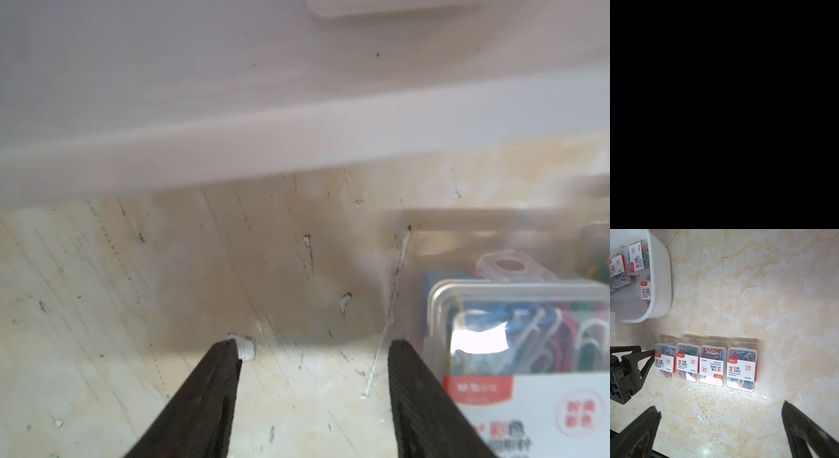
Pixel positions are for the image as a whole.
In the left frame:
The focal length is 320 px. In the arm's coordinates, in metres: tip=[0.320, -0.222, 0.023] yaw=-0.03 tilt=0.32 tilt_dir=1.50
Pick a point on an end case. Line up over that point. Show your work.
End case: pixel (529, 350)
Going straight down, the gripper lands at: (305, 337)
Error right in the picture ≈ 0.056 m
Error up in the picture ≈ 0.013 m (measured in the arm's xy plane; from this camera angle, the point appears below the landing spot)
Picture right, in the arm's axes = (cos(yaw), sin(yaw)) = (cos(-0.03), sin(-0.03)) = (1.000, -0.030)
Picture up, in the arm's axes = (-sin(yaw), cos(yaw)) = (0.030, 1.000)
Move = error right × picture right + error up × picture up = 0.056 × (1.000, -0.030) + 0.013 × (0.030, 1.000) = (0.056, 0.011) m
Goal = tip + move = (0.320, -0.222) + (0.056, 0.011) = (0.376, -0.211) m
Distance to move = √(0.056² + 0.011²) = 0.057 m
Lined up before moving (within 0.02 m)? 0.057 ≥ 0.02, so no
